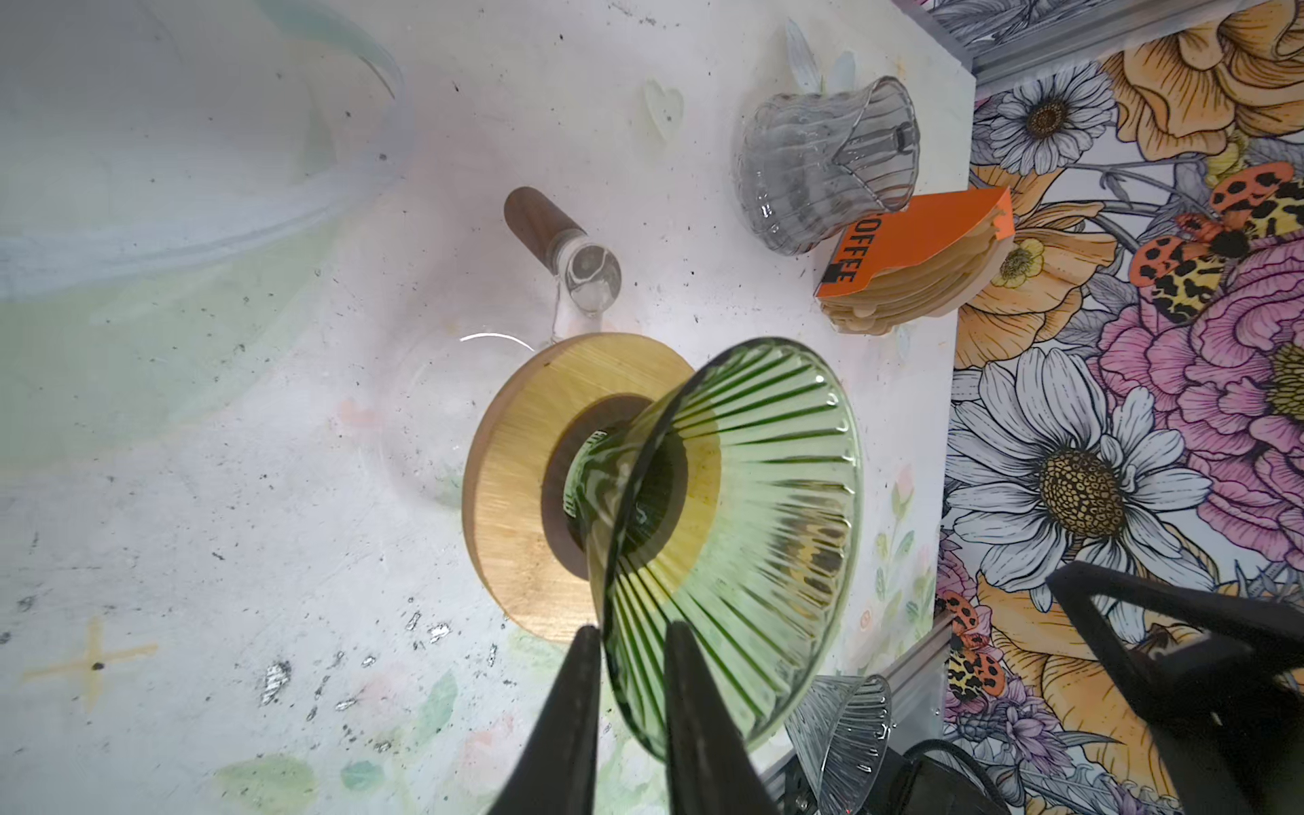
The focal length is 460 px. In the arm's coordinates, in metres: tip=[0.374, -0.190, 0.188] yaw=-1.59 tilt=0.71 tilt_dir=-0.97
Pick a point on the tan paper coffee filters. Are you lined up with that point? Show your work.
Tan paper coffee filters: at (904, 289)
Going straight down, the gripper lands at: (526, 561)
Gap right in the picture ≈ 0.370 m
Gap up in the picture ≈ 0.110 m
Picture right, in the arm's axes = (cos(yaw), sin(yaw)) = (cos(-1.59), sin(-1.59)) = (-0.019, -1.000)
Picture up, in the arm's axes = (-sin(yaw), cos(yaw)) = (1.000, -0.019)
Move = gap right × picture right + gap up × picture up = 0.370 × (-0.019, -1.000) + 0.110 × (1.000, -0.019) = (0.103, -0.372) m
New position = tip + move = (0.374, -0.190) + (0.103, -0.372) = (0.477, -0.562) m
Length of the move = √(0.103² + (-0.372)²) = 0.386 m
Lined up (within 0.02 m)? 0.386 ≥ 0.02, so no
